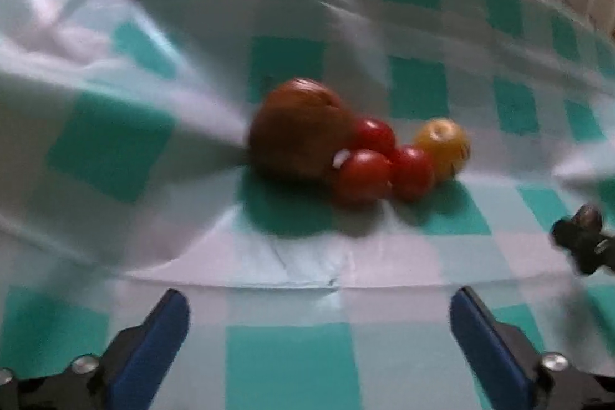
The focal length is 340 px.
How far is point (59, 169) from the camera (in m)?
0.121
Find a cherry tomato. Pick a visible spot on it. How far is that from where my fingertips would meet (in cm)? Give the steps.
Where the fingertips would meet: at (320, 289), depth ≈ 13.1 cm
Cherry tomato: at (412, 178), depth ≈ 21.4 cm
Ahead = object depth - fingertip depth = 21.4 - 13.1 = 8.3 cm
Right of the fingertips ≈ 5.9 cm
Down from the fingertips ≈ -4.8 cm
Total distance = √(ahead² + right² + down²) = √(8.3² + 5.9² + (-4.8)²) = 11.3 cm
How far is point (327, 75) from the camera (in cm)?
25.5
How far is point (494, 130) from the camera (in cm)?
28.4
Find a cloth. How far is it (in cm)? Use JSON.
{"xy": [71, 96], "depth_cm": 12.2}
